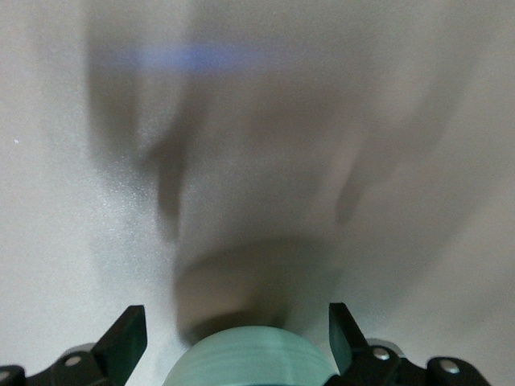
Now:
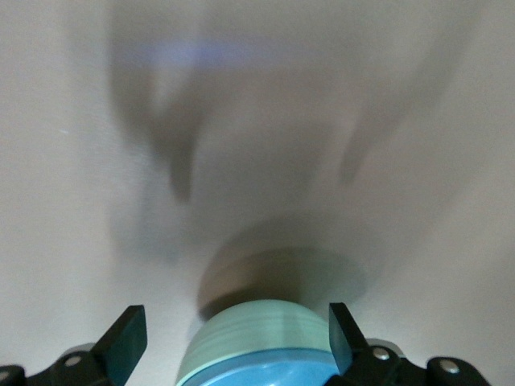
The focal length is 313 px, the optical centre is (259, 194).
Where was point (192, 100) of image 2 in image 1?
[179, 111]
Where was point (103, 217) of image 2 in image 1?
[80, 233]
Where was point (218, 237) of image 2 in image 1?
[205, 258]
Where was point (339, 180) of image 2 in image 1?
[339, 202]
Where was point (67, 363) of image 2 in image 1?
on the gripper
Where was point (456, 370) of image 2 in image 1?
on the gripper
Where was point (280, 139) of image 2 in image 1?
[276, 157]
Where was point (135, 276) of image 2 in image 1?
[115, 295]
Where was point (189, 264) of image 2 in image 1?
[174, 284]
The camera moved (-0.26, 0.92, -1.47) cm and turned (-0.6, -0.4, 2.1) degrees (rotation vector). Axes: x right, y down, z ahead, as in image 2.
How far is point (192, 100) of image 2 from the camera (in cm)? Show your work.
In image 1: (179, 111)
Lens distortion: small
With the camera's turn undone = (179, 111) rotated by (0.6, 0.4, -2.1) degrees = (178, 111)
Disparity in x = 178 - 192 = -14 px
Pixels from centre = 178 - 259 = -81 px
Depth = (focal length * move right - pixels from centre * move ahead) / disparity = (313 * (-0.26) - (-81) * (-1.47)) / (-14) = (-81.38 - 119.07) / (-14) = -200.45 / (-14) = 14.3 cm
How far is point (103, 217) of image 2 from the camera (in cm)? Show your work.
In image 1: (80, 233)
Lens distortion: small
With the camera's turn undone = (80, 233) rotated by (0.6, 0.4, -2.1) degrees = (85, 236)
Disparity in y = 236 - 217 = 19 px
Pixels from centre = 236 - 194 = 42 px
Depth = (focal length * move down - pixels from centre * move ahead) / disparity = (313 * 0.92 - 42 * (-1.47)) / 19 = (287.96 - (-61.74)) / 19 = 349.7 / 19 = 18.4 cm
